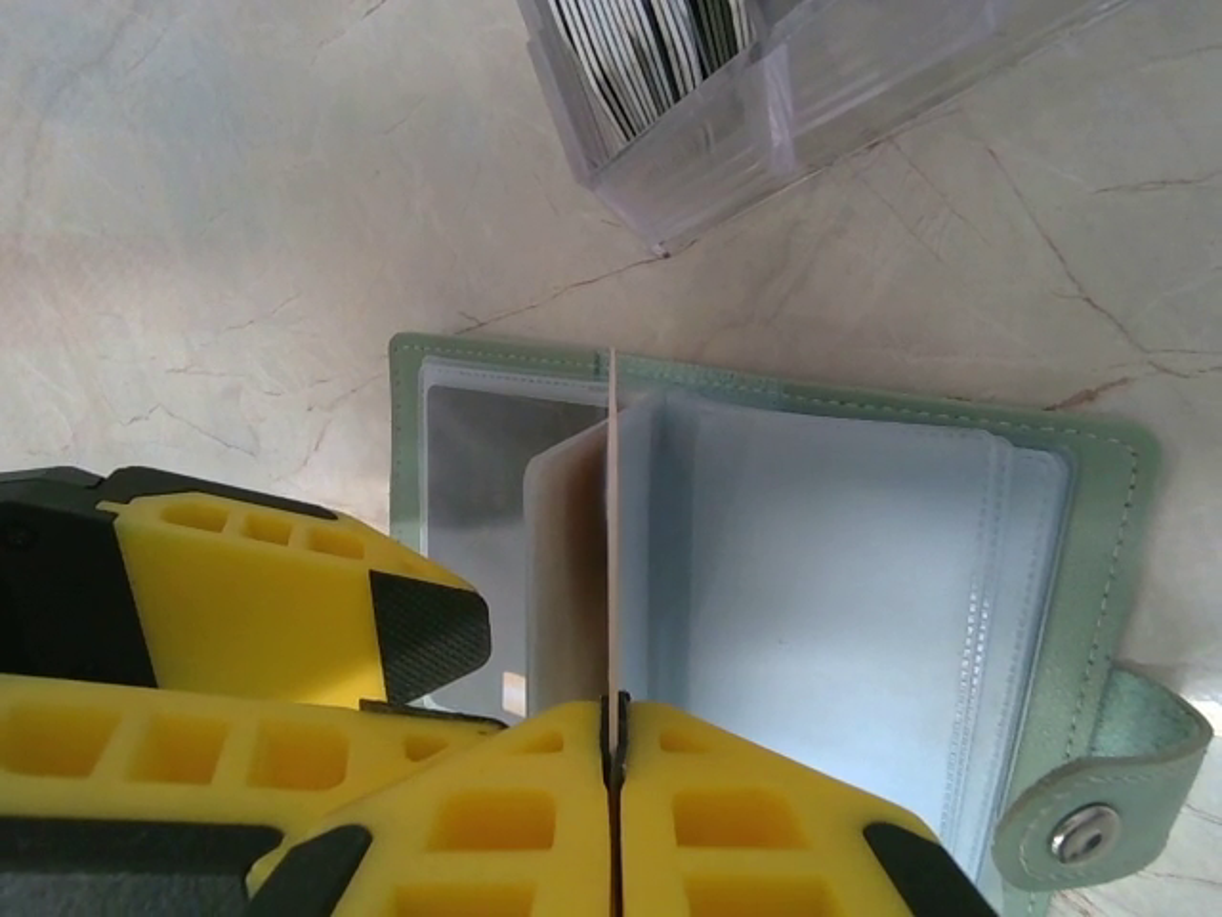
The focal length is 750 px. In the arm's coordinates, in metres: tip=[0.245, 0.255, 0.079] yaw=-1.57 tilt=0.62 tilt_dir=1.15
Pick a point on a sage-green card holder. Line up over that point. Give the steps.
Sage-green card holder: pixel (881, 583)
Spot straight below the gripper: (799, 576)
Error right in the picture ≈ 0.015 m
Error up in the picture ≈ 0.002 m
Picture right, in the arm's axes = (cos(yaw), sin(yaw)) = (cos(-1.57), sin(-1.57)) = (0.001, -1.000)
Picture up, in the arm's axes = (-sin(yaw), cos(yaw)) = (1.000, 0.001)
Move = error right × picture right + error up × picture up = 0.015 × (0.001, -1.000) + 0.002 × (1.000, 0.001) = (0.002, -0.015) m
Goal = tip + move = (0.245, 0.255) + (0.002, -0.015) = (0.247, 0.240) m
Length of the move = √(0.002² + (-0.015)²) = 0.015 m
Lined up already (within 0.02 m)? 0.015 < 0.02, so yes
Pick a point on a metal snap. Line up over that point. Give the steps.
Metal snap: pixel (1089, 831)
Spot straight below the gripper: (799, 576)
Error right in the picture ≈ 0.051 m
Error up in the picture ≈ -0.025 m
Picture right, in the arm's axes = (cos(yaw), sin(yaw)) = (cos(-1.57), sin(-1.57)) = (0.001, -1.000)
Picture up, in the arm's axes = (-sin(yaw), cos(yaw)) = (1.000, 0.001)
Move = error right × picture right + error up × picture up = 0.051 × (0.001, -1.000) + (-0.025) × (1.000, 0.001) = (-0.025, -0.051) m
Goal = tip + move = (0.245, 0.255) + (-0.025, -0.051) = (0.220, 0.204) m
Length of the move = √((-0.025)² + (-0.051)²) = 0.057 m
Lined up already (within 0.02 m)? 0.057 ≥ 0.02, so no
